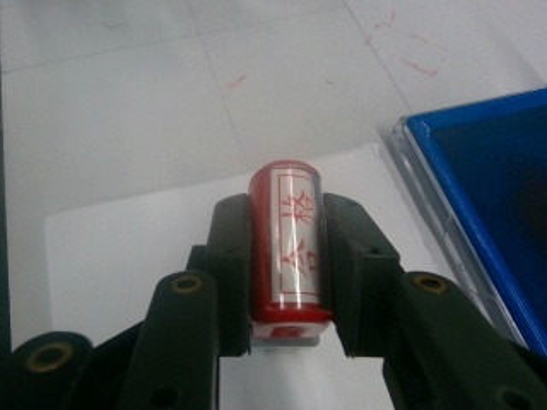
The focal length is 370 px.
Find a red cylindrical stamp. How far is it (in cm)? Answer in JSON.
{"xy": [289, 281], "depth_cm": 8.2}
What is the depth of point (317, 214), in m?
0.09
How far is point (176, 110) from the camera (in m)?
0.19
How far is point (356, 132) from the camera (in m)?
0.18
